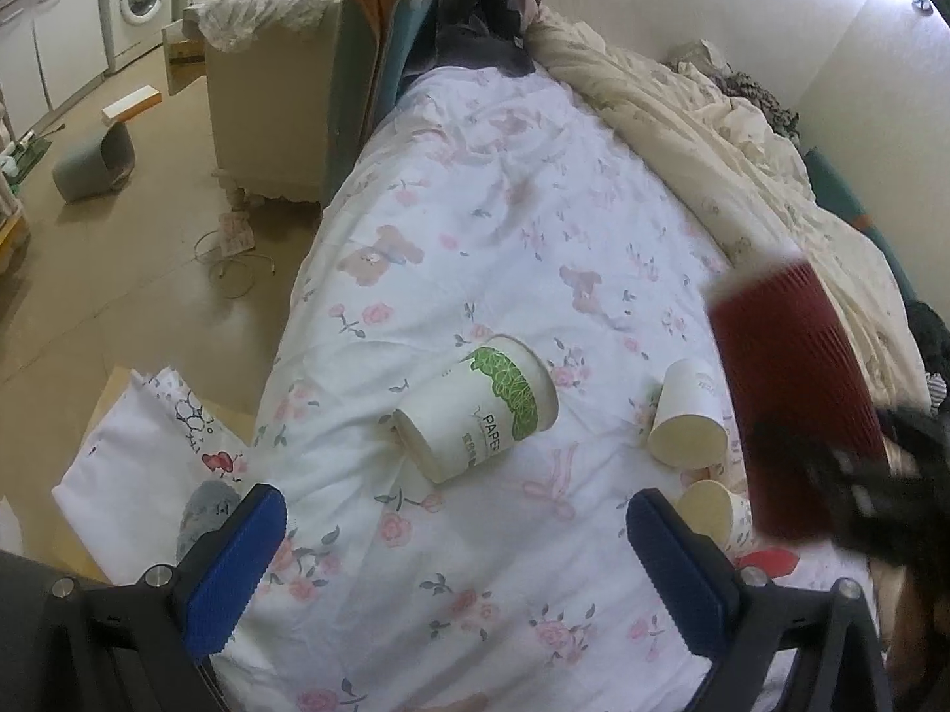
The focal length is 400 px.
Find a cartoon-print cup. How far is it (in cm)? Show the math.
Location: (498, 395)
Edge pixels: (454, 365), (499, 453)
Size in the image = √((499 − 454)² + (453 − 365)²) = 99 px
Real size ≈ 5.7 cm
Depth = focal length × real size ÷ size in the image = 400 × 5.7 ÷ 99 = 23.0 cm
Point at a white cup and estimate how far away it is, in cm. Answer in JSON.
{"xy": [687, 437], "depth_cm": 28.5}
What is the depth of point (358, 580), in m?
0.188
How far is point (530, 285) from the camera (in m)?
0.353
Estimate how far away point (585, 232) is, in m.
0.421
